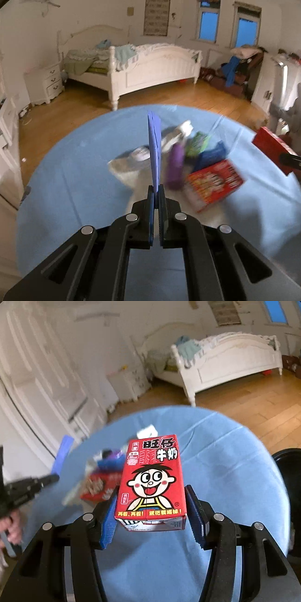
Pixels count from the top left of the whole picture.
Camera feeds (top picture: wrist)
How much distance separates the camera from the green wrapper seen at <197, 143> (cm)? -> The green wrapper seen at <197, 143> sits about 25.1 cm away.
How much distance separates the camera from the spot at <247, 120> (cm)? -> The spot at <247, 120> sits about 157.5 cm away.
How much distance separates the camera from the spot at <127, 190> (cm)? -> The spot at <127, 190> sits about 20.0 cm away.
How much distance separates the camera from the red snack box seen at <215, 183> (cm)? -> The red snack box seen at <215, 183> sits about 16.6 cm away.
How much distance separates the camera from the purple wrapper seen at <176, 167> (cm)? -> The purple wrapper seen at <176, 167> sits about 21.4 cm away.
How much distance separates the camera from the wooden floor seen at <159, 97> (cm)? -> The wooden floor seen at <159, 97> sits about 181.2 cm away.
